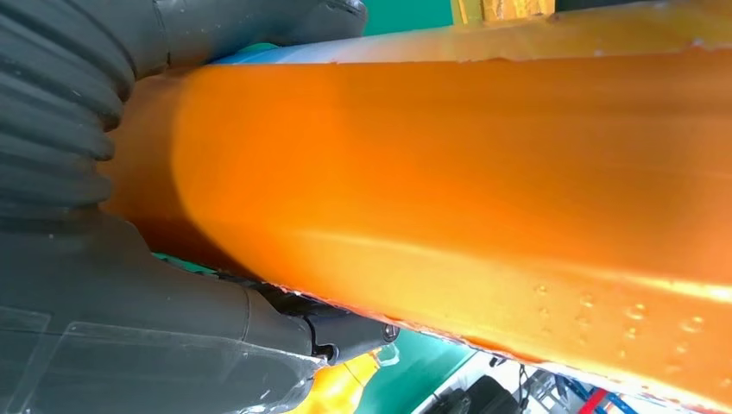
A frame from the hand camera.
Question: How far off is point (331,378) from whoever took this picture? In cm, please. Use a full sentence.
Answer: Looking through the camera, point (331,378) is about 39.4 cm away.

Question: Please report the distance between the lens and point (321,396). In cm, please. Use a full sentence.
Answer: Point (321,396) sits 38.5 cm from the camera.

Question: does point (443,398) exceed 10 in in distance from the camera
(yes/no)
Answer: Yes

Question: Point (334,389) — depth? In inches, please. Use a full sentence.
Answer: Measured from the camera, point (334,389) is 15.4 in away.

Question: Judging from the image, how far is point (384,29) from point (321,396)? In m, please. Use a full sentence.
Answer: The distance of point (384,29) from point (321,396) is about 0.352 m.

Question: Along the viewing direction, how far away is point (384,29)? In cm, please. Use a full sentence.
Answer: The range from the camera to point (384,29) is 28.1 cm.

